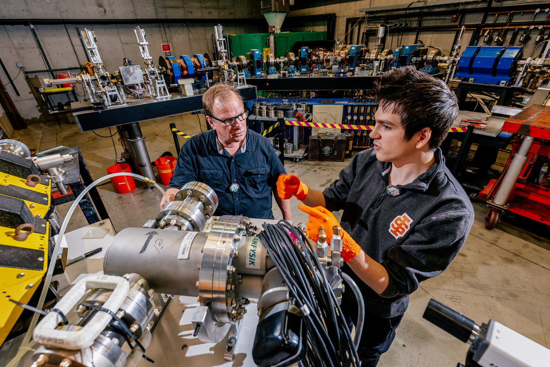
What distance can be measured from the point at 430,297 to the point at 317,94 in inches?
173

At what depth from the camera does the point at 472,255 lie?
8.18ft

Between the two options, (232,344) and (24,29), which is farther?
(24,29)

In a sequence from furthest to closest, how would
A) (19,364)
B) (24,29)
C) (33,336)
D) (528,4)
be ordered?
(24,29), (528,4), (19,364), (33,336)

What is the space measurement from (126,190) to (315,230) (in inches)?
143

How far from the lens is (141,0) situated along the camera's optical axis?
22.5 feet

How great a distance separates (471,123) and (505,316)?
2.22 metres

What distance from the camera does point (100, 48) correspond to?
6652mm

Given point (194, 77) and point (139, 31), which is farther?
point (194, 77)

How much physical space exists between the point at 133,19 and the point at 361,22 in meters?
6.77

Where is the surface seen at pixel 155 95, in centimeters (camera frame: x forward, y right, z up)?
(355, -177, 131)

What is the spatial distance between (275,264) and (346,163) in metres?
4.06

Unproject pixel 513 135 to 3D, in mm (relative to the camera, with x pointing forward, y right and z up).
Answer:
(2781, 2769, 556)

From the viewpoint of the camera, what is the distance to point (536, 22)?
180 inches

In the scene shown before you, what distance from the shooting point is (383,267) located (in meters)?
1.02

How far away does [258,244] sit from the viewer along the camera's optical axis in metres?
0.73

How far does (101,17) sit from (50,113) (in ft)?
15.9

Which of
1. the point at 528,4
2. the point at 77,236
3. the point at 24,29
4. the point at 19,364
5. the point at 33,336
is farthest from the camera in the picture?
the point at 24,29

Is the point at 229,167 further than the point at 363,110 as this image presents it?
No

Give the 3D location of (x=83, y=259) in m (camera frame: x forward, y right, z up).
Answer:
(1.21, -0.97, -0.39)

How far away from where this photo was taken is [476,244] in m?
2.63

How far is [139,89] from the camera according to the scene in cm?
349

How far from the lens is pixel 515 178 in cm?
246
